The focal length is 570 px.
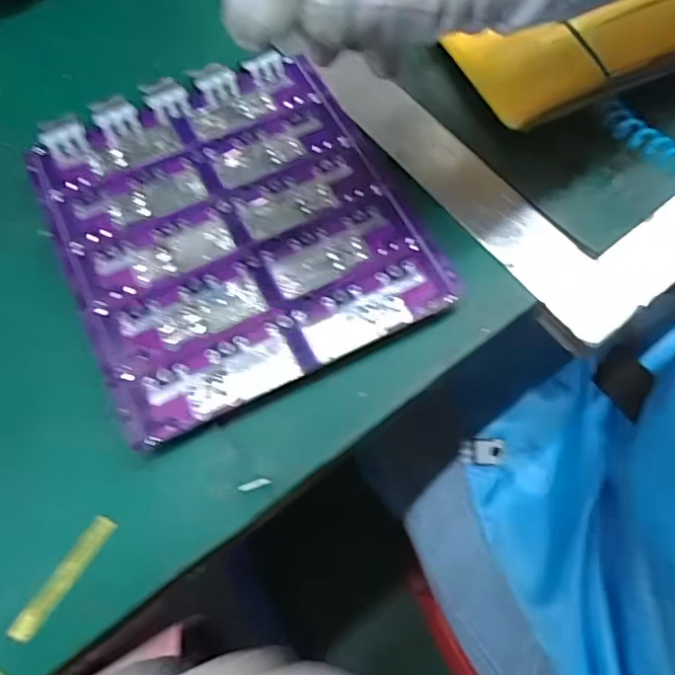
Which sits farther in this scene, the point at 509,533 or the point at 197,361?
the point at 509,533

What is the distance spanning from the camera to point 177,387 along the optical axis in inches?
7.56

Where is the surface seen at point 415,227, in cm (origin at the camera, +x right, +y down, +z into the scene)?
(3.0, -4.2, 21.9)

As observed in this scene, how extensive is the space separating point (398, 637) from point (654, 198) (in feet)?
2.392

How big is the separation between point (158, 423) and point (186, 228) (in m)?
0.076

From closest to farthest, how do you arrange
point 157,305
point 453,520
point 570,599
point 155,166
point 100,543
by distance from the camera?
point 100,543, point 157,305, point 155,166, point 570,599, point 453,520

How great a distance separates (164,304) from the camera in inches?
8.07

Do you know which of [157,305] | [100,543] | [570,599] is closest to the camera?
[100,543]

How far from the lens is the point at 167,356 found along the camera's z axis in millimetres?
197

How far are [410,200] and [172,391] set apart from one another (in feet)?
0.382

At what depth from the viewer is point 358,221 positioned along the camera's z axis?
0.720ft

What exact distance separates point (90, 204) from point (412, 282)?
0.420 ft

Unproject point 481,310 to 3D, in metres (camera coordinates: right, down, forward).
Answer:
(0.054, -0.010, 0.216)

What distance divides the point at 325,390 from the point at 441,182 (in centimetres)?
11.8

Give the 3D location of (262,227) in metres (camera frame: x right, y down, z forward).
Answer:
(-0.028, -0.042, 0.219)

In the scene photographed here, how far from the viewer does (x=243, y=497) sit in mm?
190

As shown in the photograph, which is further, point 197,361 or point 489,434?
point 489,434

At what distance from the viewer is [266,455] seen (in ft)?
0.646

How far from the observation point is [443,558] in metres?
0.372

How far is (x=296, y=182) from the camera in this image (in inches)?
8.95

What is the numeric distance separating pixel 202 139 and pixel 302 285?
81mm

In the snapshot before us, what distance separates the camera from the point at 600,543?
0.299m

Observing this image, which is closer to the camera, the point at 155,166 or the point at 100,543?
the point at 100,543
